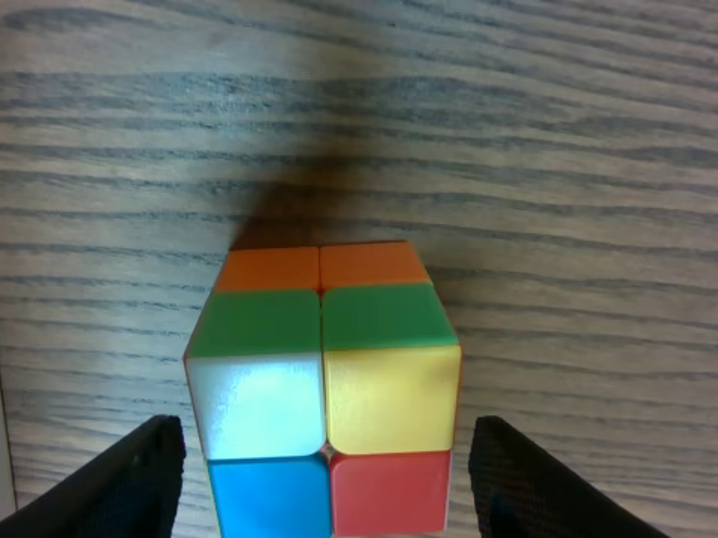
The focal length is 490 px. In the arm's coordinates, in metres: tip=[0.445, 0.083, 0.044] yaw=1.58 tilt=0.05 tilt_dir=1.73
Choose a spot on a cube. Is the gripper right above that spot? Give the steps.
Cube: pixel (323, 390)
Going straight down, the gripper lands at: (317, 445)
Error right in the image ≈ 0.000 m
Error up in the image ≈ 0.016 m
Image right, in the arm's axes = (cos(yaw), sin(yaw)) = (cos(1.58), sin(1.58)) = (-0.009, 1.000)
Image up, in the arm's axes = (-sin(yaw), cos(yaw)) = (-1.000, -0.009)
Move = error right · image right + error up · image up = 0.000 · (-0.009, 1.000) + 0.016 · (-1.000, -0.009) = (-0.016, 0.000) m
New position = tip + move = (0.445, 0.083) + (-0.016, 0.000) = (0.429, 0.083) m
Length of the move = √((-0.016)² + 0.000²) = 0.016 m
Lined up (within 0.02 m)? 0.016 < 0.02, so yes
